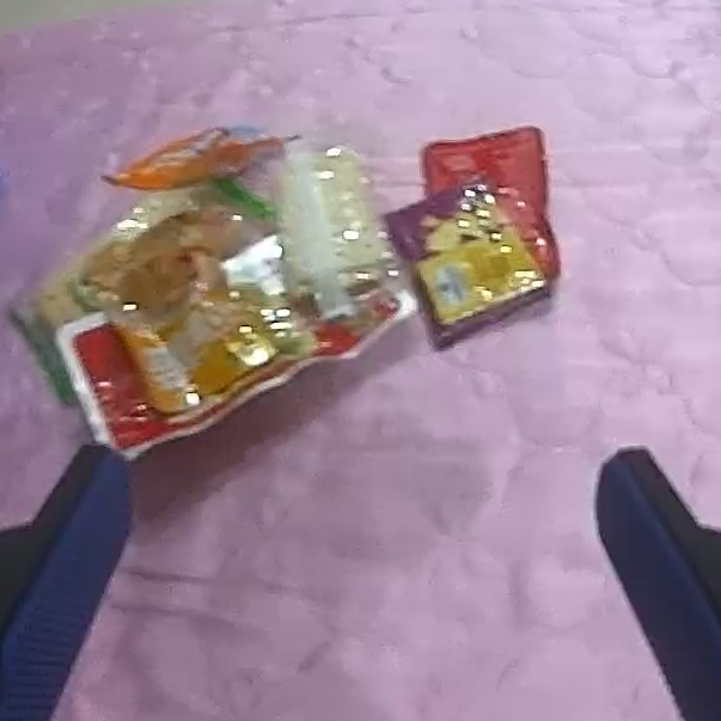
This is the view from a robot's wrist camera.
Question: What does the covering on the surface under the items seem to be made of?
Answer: Quilted fabric

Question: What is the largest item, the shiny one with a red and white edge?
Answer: It looks like a packet of food, with a picture of food on its front.

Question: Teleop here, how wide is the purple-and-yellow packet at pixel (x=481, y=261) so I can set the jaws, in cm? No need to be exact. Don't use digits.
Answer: five centimetres

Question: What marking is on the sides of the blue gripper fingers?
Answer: The blue sides have fine parallel ridges or lines.

